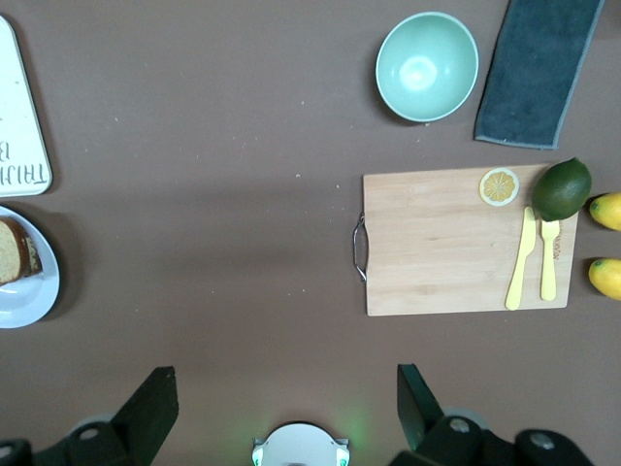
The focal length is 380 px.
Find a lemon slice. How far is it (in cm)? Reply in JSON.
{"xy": [499, 186], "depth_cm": 56.8}
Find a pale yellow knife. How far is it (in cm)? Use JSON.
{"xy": [529, 225], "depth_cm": 58.3}
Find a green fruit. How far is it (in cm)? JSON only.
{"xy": [561, 191], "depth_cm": 50.8}
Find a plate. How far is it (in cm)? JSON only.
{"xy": [26, 298], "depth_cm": 63.6}
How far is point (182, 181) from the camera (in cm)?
59.2
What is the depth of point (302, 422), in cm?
70.4
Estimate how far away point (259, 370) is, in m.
0.678
